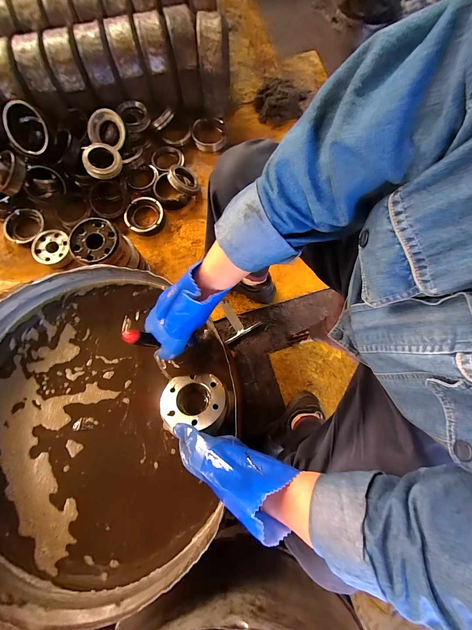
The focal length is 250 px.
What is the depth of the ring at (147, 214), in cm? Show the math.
Endpoints: (123, 216), (165, 216)
Physical size ~ 14.0 cm
Size in the image = 165 - 123 = 42 px
Depth = focal length * physical size / size in the image = 250 * 14.0 / 42 = 83.3 cm
